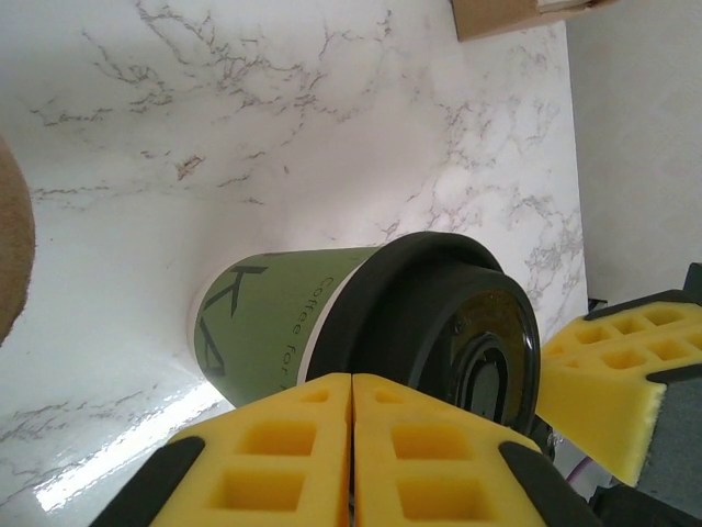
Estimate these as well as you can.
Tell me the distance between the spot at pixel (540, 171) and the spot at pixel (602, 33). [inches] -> Approx. 7.5 in.
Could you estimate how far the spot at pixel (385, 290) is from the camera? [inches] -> Approx. 4.2 in.
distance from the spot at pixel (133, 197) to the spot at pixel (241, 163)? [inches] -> Approx. 2.0 in.
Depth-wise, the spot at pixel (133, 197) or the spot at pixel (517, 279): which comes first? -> The spot at pixel (133, 197).
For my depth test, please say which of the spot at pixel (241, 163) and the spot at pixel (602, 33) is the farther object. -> The spot at pixel (602, 33).
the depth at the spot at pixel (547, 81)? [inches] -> Approx. 15.8 in.
